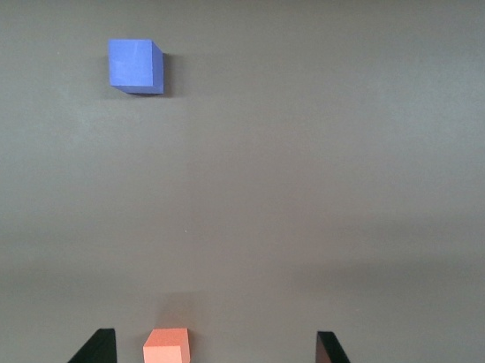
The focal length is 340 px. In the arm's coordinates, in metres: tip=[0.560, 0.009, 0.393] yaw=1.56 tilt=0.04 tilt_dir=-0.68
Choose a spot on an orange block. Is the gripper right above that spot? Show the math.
Orange block: pixel (168, 354)
Going straight down, the gripper lands at: (238, 213)
Gap right in the picture ≈ -0.113 m
Gap up in the picture ≈ -0.217 m
Picture right, in the arm's axes = (cos(yaw), sin(yaw)) = (cos(1.56), sin(1.56)) = (0.011, 1.000)
Picture up, in the arm's axes = (-sin(yaw), cos(yaw)) = (-1.000, 0.011)
Move = gap right × picture right + gap up × picture up = -0.113 × (0.011, 1.000) + (-0.217) × (-1.000, 0.011) = (0.216, -0.115) m
Goal = tip + move = (0.560, 0.009) + (0.216, -0.115) = (0.776, -0.106) m
Length of the move = √(0.216² + (-0.115)²) = 0.245 m
Lined up (within 0.02 m)? 0.245 ≥ 0.02, so no
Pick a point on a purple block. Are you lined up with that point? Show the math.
Purple block: pixel (136, 65)
Going straight down, the gripper lands at: (238, 213)
Gap right in the picture ≈ -0.133 m
Gap up in the picture ≈ 0.214 m
Picture right, in the arm's axes = (cos(yaw), sin(yaw)) = (cos(1.56), sin(1.56)) = (0.011, 1.000)
Picture up, in the arm's axes = (-sin(yaw), cos(yaw)) = (-1.000, 0.011)
Move = gap right × picture right + gap up × picture up = -0.133 × (0.011, 1.000) + 0.214 × (-1.000, 0.011) = (-0.215, -0.131) m
Goal = tip + move = (0.560, 0.009) + (-0.215, -0.131) = (0.345, -0.122) m
Length of the move = √((-0.215)² + (-0.131)²) = 0.252 m
Lined up (within 0.02 m)? 0.252 ≥ 0.02, so no
